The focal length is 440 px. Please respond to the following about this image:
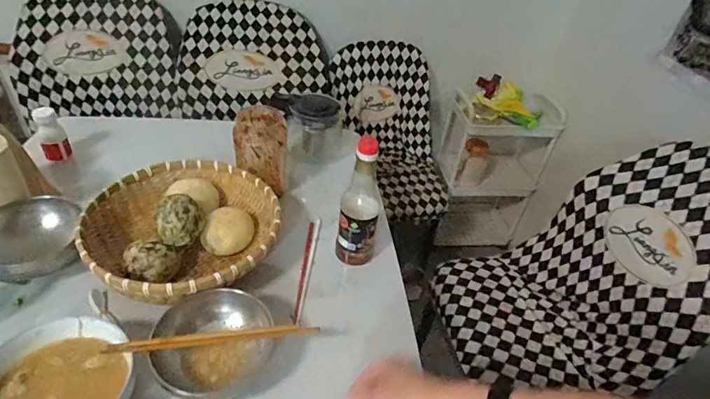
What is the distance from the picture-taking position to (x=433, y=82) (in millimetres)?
1571

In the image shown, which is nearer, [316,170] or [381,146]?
[316,170]

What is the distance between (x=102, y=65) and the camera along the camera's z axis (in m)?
1.319

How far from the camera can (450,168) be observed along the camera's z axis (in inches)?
68.50

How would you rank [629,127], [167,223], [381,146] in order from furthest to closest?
1. [381,146]
2. [629,127]
3. [167,223]

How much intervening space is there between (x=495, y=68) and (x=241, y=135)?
1124mm

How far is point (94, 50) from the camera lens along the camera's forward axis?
1.311 meters

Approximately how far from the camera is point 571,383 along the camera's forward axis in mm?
982

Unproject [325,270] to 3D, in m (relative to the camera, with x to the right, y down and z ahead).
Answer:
(-0.052, 0.123, 0.770)

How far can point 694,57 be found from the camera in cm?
106.1

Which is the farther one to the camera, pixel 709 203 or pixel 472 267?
pixel 472 267

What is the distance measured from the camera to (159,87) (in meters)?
1.358

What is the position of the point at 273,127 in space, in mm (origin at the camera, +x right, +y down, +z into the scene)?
(-156, -137, 848)

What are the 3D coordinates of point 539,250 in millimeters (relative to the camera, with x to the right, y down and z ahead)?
(493, 136, 1188)

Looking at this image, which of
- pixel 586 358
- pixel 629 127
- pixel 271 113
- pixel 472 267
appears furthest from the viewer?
pixel 629 127

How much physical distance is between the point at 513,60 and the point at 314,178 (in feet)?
3.057

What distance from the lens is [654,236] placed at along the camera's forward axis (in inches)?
37.23

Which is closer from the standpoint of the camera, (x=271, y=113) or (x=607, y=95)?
(x=271, y=113)

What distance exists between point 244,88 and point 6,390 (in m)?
1.008

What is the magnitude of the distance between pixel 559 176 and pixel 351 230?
3.869 ft

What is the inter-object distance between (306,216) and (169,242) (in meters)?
0.256

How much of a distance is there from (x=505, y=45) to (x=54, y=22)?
1.419 metres

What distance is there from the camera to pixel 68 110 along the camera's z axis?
134.0 cm
